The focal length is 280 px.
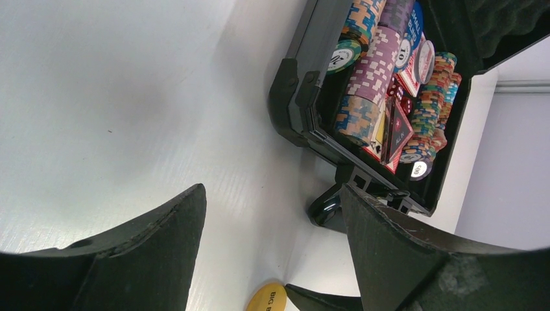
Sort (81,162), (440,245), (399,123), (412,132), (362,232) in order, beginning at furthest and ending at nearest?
(412,132) → (399,123) → (81,162) → (362,232) → (440,245)

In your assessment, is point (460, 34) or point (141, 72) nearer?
point (141, 72)

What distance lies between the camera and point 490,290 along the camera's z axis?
5.1cm

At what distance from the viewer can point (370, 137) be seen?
0.23 meters

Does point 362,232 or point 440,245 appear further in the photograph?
point 362,232

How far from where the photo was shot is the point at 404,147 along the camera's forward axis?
1.117 feet

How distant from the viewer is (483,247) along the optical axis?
65mm

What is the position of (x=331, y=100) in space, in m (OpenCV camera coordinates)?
(0.046, -0.047, 0.233)

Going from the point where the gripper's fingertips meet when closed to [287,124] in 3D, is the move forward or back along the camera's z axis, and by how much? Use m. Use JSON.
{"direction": "forward", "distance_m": 0.036}

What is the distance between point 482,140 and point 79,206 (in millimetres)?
951

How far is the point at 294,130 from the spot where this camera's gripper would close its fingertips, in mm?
54

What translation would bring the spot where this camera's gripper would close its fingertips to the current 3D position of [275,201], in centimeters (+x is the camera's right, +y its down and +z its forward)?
(0.1, 2.0, 8.7)

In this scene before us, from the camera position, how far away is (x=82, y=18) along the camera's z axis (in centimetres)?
12.7

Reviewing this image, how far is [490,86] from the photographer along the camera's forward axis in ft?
2.38

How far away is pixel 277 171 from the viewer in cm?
23.1

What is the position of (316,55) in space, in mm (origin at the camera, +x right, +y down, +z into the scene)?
(26, -65, 180)

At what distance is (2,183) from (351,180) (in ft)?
0.69

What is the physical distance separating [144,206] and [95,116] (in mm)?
56

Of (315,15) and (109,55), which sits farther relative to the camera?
(315,15)

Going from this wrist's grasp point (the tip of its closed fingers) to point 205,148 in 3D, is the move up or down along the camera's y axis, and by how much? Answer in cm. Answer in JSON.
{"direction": "up", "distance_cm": 2.3}

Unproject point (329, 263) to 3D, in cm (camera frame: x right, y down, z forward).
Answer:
(6.0, 12.1, 31.4)

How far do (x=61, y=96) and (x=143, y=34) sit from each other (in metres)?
0.05

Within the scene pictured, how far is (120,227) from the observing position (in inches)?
3.49

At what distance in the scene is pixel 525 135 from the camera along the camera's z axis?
731 mm

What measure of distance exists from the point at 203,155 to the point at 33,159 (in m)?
0.09

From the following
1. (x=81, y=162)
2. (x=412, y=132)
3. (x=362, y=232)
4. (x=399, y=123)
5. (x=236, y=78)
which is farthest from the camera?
(x=412, y=132)

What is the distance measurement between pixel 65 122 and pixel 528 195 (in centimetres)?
92.4
